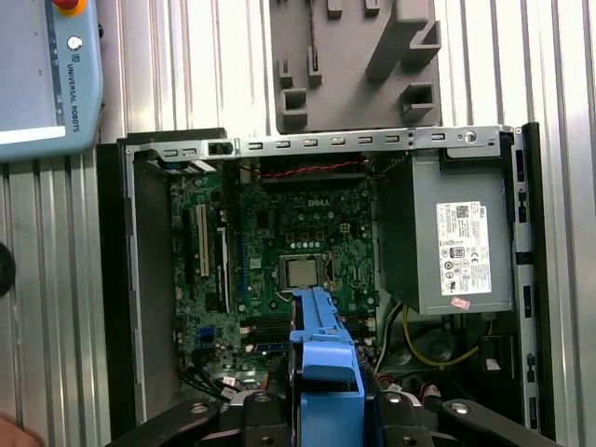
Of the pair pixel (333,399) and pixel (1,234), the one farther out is pixel (1,234).
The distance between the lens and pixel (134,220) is 29.9cm.
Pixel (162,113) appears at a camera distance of 46.5cm.
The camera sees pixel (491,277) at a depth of 30.8cm.
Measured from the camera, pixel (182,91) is 46.5cm away.
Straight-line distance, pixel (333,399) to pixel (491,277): 24.5cm.
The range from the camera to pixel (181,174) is 44.4cm.
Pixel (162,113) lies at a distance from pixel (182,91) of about 3.7cm.
